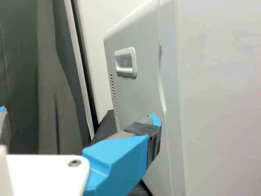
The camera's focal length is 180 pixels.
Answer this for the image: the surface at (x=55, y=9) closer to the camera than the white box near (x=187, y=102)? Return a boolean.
false
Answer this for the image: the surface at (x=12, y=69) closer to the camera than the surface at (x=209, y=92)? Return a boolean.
false
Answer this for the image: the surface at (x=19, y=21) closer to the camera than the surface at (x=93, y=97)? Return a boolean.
true
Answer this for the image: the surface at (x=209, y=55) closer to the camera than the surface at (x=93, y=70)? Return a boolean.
true
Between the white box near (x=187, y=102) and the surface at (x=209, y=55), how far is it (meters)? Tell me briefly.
Roughly 0.059 meters in a straight line.
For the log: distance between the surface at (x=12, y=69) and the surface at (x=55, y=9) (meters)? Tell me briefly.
roughly 0.361 meters
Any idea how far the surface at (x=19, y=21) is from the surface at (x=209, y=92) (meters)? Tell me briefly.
My estimate is 0.942 meters.
